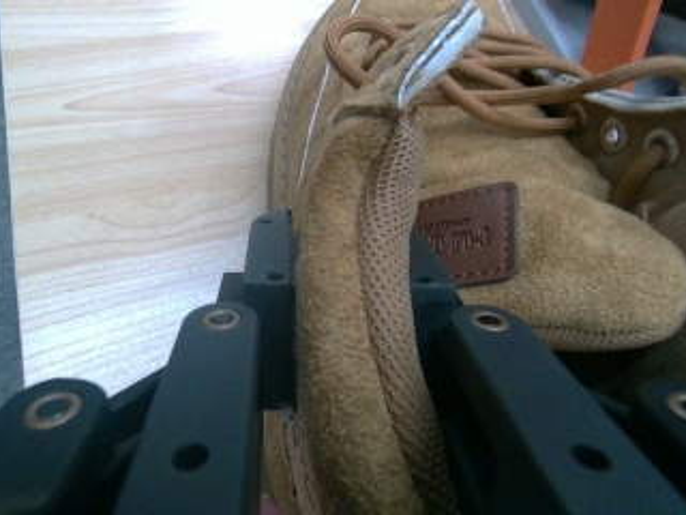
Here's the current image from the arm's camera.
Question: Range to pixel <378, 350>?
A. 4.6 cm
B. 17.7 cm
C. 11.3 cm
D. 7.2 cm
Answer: D

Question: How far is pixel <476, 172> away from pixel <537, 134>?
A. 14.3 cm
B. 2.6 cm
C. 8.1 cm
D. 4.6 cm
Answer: B

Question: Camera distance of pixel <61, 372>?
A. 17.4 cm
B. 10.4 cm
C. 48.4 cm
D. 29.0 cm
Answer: A

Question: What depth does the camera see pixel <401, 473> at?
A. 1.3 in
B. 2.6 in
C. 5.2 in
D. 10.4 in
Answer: B

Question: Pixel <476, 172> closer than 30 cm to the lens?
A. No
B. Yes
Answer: B

